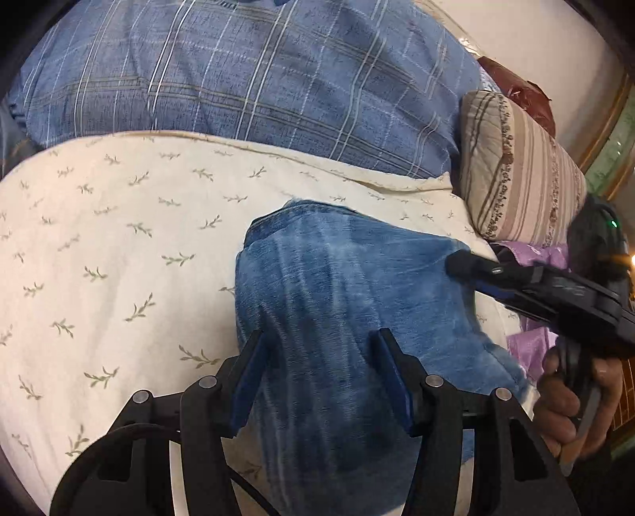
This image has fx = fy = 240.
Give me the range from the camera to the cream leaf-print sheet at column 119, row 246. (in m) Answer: Approximately 0.129 m
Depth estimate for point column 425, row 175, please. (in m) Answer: Approximately 0.396 m
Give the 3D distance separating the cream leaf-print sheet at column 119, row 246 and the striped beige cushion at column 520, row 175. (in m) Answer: Approximately 0.613 m
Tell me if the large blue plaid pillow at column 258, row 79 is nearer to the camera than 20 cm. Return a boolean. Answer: False
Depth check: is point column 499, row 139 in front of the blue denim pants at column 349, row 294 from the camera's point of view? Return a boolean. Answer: False
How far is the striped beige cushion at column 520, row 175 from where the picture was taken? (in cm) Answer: Approximately 34.3 cm
